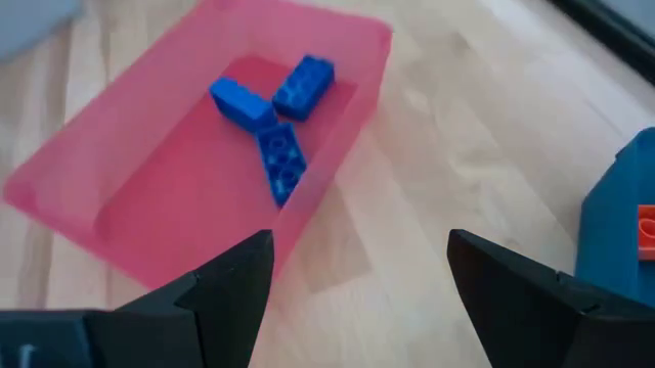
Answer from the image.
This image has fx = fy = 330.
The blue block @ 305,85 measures 1.4 in across.
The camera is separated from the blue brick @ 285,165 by 10.0 in.
